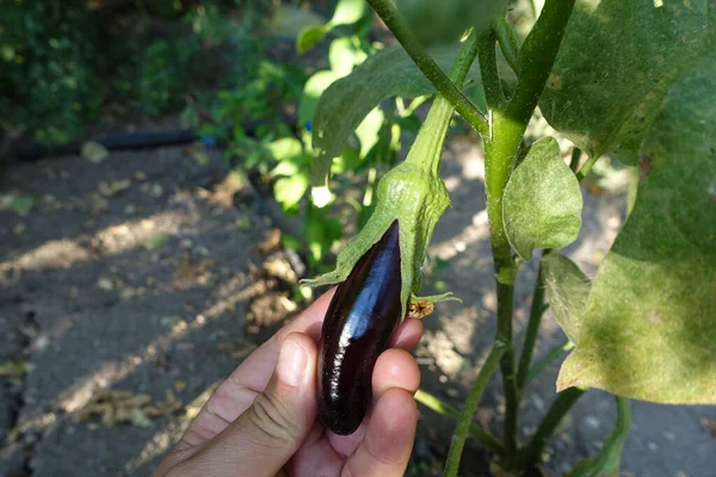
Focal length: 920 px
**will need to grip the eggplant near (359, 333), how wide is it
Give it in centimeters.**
2.5 cm

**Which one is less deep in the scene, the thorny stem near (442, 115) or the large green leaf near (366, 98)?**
the thorny stem

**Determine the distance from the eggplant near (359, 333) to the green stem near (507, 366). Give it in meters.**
0.135 m

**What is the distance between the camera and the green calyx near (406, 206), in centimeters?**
31.5 cm

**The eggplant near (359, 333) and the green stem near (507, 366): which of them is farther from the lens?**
the green stem

